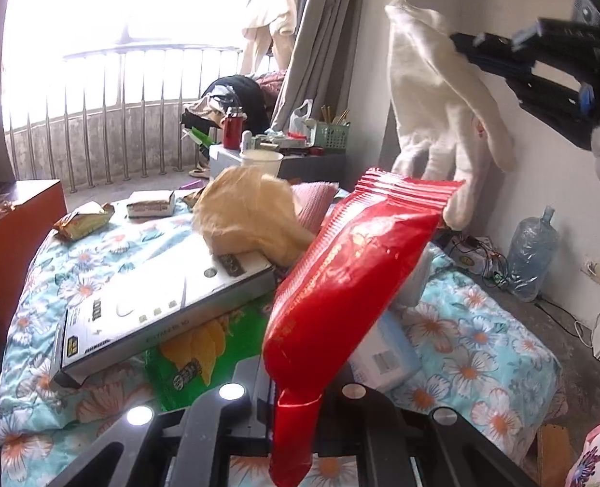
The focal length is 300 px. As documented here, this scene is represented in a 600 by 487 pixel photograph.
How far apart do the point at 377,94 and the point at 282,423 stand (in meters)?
1.537

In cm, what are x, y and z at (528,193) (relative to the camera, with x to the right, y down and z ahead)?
(130.0, -30.9, 130.8)

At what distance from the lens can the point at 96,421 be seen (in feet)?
0.515

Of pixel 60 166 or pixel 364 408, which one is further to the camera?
pixel 60 166

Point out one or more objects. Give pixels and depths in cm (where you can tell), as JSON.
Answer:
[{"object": "water jug", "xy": [528, 255]}, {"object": "green chip bag", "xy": [191, 356], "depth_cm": 19.6}, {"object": "floral-covered table", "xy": [476, 342], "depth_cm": 28.0}, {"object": "crumpled yellow bag", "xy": [248, 211], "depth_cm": 23.6}, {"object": "grey flat box", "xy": [161, 307], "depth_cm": 19.5}, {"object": "glove", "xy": [442, 100]}]

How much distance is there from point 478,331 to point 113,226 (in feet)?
1.692

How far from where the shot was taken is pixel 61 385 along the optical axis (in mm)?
155

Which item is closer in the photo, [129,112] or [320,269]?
[320,269]

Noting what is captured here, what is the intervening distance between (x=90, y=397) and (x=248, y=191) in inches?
8.66

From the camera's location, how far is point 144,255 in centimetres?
33.5

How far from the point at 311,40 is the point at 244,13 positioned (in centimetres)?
99.3

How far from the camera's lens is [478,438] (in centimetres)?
5.1

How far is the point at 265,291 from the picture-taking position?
22.8cm

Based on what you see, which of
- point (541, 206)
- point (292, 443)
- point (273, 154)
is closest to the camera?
point (292, 443)

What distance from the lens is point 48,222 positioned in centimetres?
71.3

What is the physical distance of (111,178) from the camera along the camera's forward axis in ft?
6.306

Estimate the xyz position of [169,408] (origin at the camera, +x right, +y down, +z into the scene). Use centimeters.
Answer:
(-9.0, 11.2, 16.6)

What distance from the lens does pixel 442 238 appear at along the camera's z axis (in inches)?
54.24
